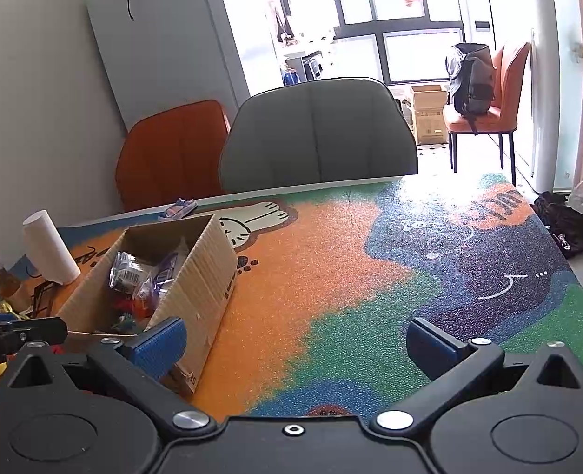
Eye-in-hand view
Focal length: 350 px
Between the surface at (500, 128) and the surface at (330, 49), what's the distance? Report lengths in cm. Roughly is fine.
Roughly 169 centimetres
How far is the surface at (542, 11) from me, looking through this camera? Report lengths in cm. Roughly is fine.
Roughly 111 centimetres
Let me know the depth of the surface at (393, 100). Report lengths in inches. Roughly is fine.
Roughly 29 inches
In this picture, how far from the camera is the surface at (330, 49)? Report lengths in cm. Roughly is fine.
Roughly 268 centimetres
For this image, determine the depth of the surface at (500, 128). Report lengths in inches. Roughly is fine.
Roughly 63 inches
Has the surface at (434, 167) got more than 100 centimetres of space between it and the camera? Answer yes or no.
Yes
